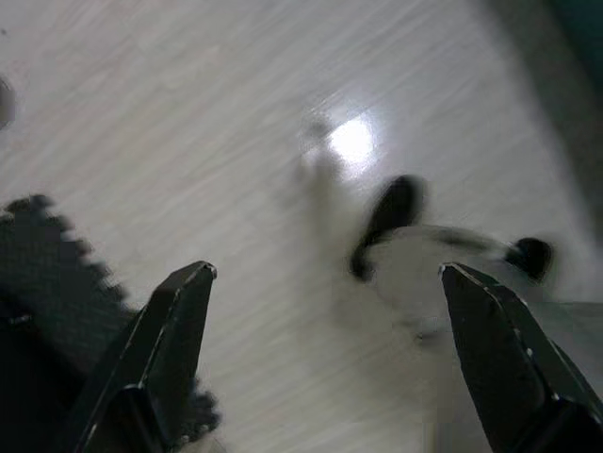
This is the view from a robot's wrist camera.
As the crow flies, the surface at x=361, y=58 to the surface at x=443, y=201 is 10.0 in.
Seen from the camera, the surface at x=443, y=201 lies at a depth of 23.8 in.
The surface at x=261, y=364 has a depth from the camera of 26.4 in.
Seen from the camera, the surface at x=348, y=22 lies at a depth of 22.5 in.
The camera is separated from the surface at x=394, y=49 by 22.7 in.
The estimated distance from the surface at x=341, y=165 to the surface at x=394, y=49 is 7.5 in.
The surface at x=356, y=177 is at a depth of 23.8 in.
